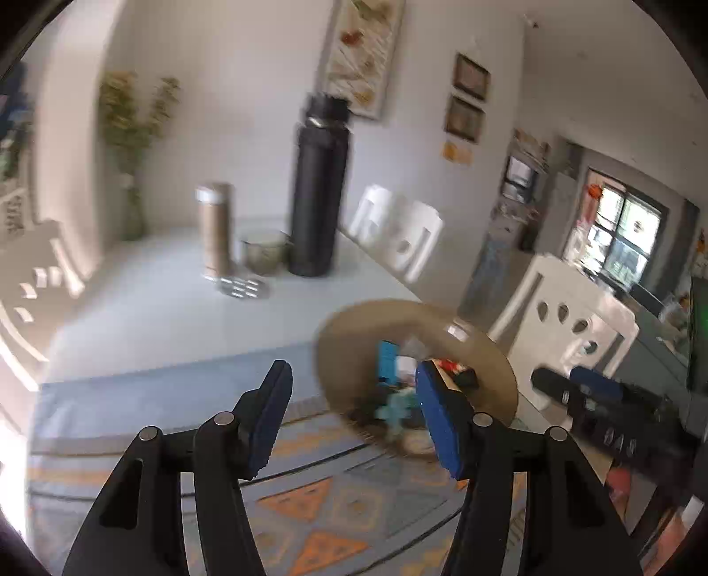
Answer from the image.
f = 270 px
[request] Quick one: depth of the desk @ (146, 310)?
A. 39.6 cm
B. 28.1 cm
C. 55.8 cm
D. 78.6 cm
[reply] A. 39.6 cm
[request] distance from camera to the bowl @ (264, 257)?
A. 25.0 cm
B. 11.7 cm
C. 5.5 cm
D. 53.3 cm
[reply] D. 53.3 cm
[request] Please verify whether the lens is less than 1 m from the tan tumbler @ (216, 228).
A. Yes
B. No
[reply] A. Yes
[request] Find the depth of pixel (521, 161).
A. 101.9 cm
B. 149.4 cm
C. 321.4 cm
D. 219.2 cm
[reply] C. 321.4 cm
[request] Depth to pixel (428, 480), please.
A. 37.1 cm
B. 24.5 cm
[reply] B. 24.5 cm
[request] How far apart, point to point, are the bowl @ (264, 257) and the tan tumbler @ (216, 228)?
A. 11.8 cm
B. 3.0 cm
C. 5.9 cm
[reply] A. 11.8 cm
